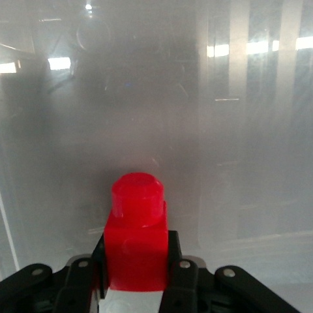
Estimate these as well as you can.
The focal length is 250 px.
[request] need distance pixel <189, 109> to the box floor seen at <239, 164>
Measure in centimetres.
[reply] Somewhere around 4.5 cm.
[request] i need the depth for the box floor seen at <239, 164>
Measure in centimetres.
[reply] It's about 15.0 cm away.
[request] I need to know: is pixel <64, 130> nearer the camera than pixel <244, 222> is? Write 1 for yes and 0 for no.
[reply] 1
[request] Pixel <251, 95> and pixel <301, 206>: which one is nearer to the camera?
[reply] It's pixel <251, 95>.
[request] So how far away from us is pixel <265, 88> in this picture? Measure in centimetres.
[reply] About 13.7 cm from the camera.
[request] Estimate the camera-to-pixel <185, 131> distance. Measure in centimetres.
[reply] Pixel <185, 131> sits about 14.2 cm away.
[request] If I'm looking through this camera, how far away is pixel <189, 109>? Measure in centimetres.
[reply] Estimated at 13.8 cm.
